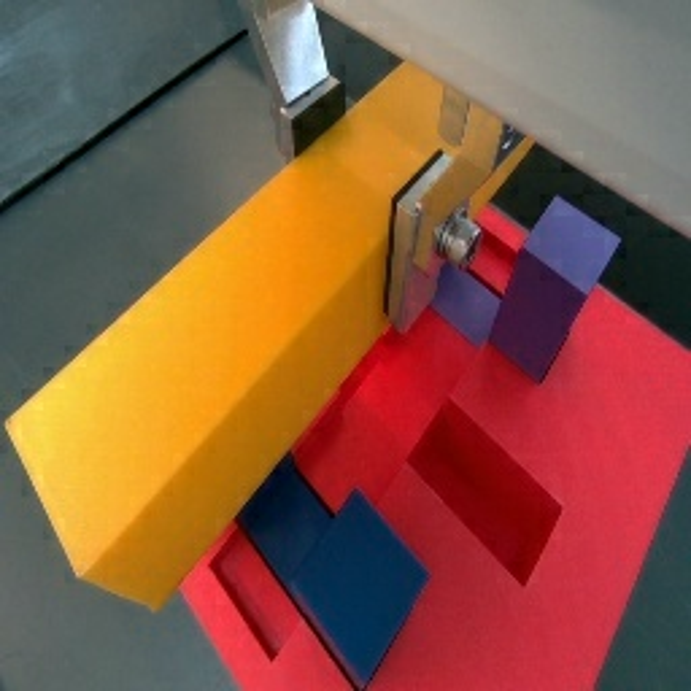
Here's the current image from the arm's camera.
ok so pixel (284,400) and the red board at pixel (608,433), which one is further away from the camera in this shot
red board at pixel (608,433)
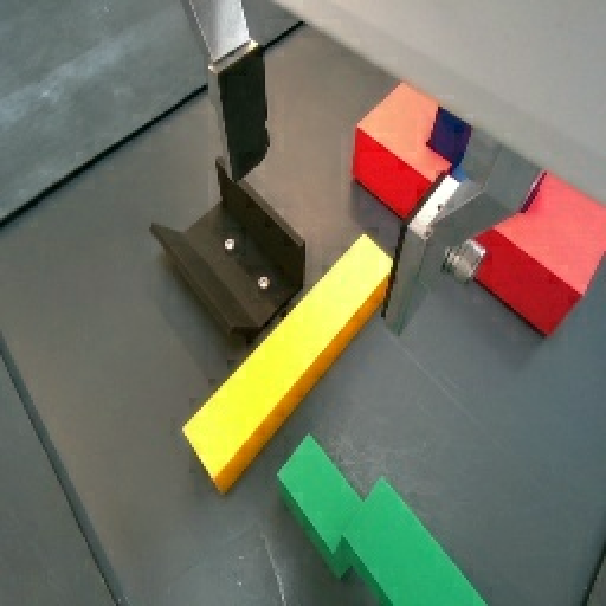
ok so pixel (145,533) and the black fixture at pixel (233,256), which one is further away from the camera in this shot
black fixture at pixel (233,256)
